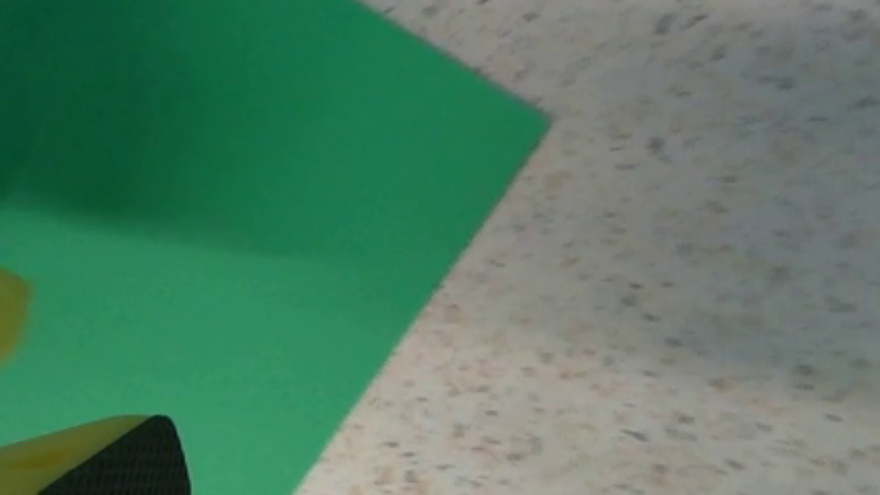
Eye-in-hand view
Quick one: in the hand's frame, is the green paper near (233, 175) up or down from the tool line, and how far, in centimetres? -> 2.8 centimetres down.
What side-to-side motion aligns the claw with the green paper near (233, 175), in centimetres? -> 9.0 centimetres to the left.
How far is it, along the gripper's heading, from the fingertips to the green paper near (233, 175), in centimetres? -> Around 12.4 centimetres.
